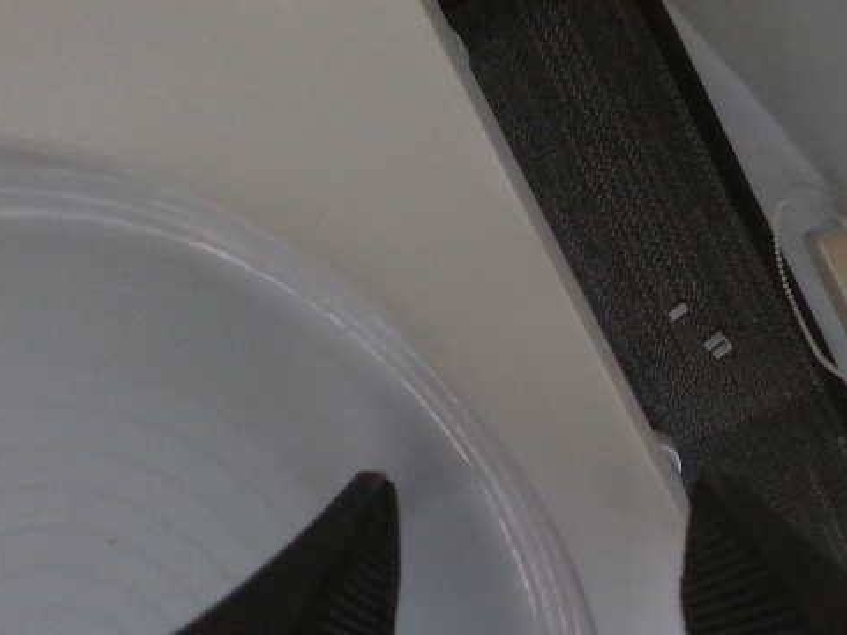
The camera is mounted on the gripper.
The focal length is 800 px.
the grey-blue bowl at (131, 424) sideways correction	3 inches left.
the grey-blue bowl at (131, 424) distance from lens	6 inches.
